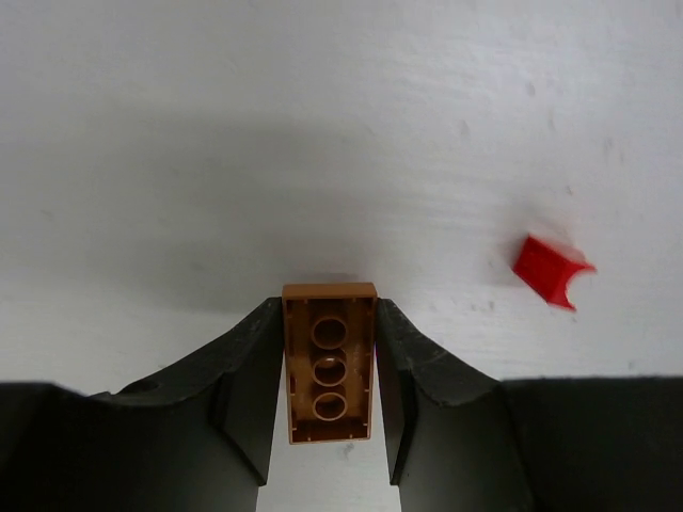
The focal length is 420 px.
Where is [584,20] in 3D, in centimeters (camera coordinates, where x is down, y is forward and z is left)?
(-7.8, 13.4, -7.8)

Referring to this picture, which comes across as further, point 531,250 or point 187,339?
point 187,339

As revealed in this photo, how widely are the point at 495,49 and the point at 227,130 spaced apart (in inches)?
3.71

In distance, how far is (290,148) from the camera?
5.79 inches

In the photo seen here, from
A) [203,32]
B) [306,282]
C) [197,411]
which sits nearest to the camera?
[197,411]

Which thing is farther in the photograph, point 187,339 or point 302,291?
point 187,339

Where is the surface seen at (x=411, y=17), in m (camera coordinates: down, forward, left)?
(-0.079, 0.134, -0.022)

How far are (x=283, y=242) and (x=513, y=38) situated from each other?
105 mm

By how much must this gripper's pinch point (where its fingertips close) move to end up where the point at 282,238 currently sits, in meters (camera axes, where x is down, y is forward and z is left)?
(-0.025, 0.008, 0.018)

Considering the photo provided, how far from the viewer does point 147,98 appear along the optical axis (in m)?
0.142

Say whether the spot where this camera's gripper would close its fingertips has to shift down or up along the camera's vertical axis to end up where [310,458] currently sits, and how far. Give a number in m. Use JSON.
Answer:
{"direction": "down", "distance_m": 0.073}

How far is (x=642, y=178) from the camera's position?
0.492ft

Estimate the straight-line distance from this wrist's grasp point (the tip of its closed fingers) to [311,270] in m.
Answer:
0.019

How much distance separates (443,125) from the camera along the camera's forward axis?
14.4 centimetres

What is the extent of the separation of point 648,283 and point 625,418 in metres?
0.164

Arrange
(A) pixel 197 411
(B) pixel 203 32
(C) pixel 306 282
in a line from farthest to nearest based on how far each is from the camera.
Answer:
(C) pixel 306 282
(B) pixel 203 32
(A) pixel 197 411

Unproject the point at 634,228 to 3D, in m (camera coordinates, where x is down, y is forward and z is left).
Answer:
(-0.013, 0.156, -0.109)

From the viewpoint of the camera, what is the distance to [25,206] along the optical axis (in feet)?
0.504

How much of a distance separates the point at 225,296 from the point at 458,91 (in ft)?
0.374

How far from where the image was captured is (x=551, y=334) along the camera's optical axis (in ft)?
0.556

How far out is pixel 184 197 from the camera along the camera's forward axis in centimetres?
15.3

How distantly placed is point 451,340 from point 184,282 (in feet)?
0.360

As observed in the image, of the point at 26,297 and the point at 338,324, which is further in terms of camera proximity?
the point at 26,297

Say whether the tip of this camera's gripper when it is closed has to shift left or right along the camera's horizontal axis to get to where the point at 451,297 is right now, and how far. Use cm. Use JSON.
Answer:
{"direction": "right", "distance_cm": 4.8}

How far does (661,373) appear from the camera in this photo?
17.5 centimetres

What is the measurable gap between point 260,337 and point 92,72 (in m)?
0.110

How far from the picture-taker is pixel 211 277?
0.532ft
